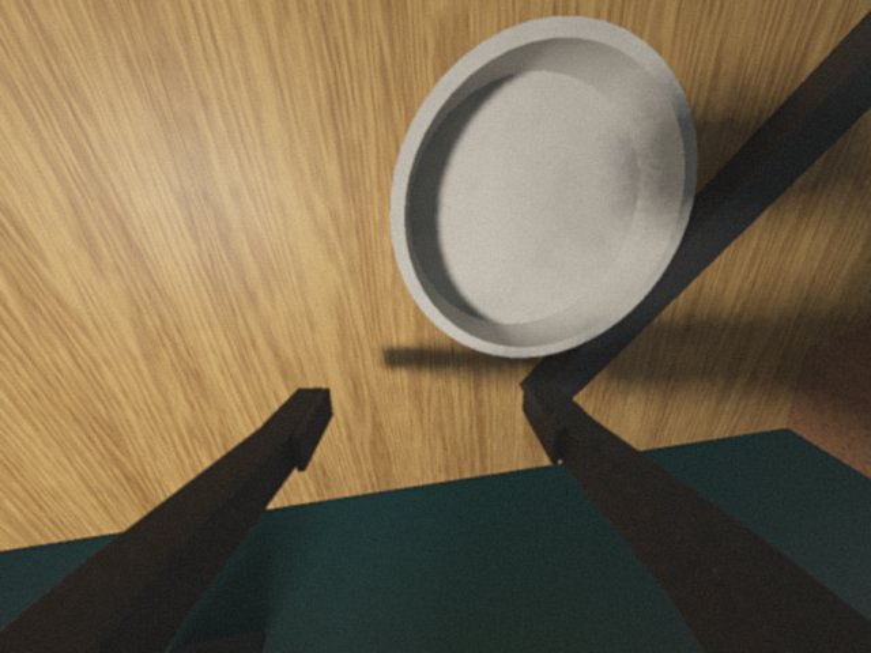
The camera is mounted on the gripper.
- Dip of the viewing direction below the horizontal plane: 65 degrees
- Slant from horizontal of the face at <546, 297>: 0 degrees
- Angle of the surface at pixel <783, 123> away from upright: 0 degrees
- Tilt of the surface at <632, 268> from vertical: 7 degrees
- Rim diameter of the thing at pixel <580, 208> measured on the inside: 0.104 m
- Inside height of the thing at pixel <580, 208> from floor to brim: 0.020 m
